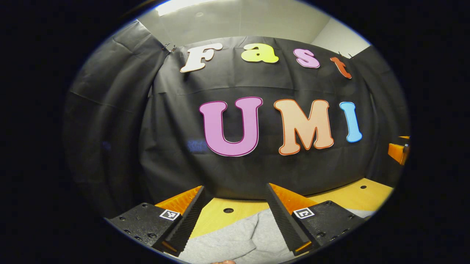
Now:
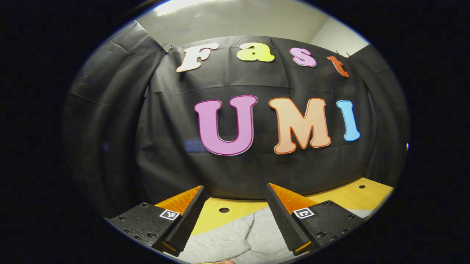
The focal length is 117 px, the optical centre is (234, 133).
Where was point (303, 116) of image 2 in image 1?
[307, 117]
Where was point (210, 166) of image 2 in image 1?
[215, 167]
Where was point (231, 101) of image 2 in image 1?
[237, 103]
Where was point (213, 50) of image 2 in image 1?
[217, 50]
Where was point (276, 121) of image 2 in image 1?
[281, 122]
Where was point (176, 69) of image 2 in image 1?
[180, 69]
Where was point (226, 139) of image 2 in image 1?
[231, 140]
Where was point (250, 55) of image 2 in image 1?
[254, 56]
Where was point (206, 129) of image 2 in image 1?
[211, 130]
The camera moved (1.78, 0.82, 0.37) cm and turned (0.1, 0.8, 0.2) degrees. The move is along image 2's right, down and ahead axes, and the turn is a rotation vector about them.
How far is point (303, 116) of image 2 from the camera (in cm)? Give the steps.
Same point in image 1: (307, 117)
Lens distortion: too large to triangulate
Depth ≈ 56.4 cm
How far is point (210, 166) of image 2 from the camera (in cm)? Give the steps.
Same point in image 1: (215, 167)
Lens distortion: too large to triangulate
Depth ≈ 59.9 cm
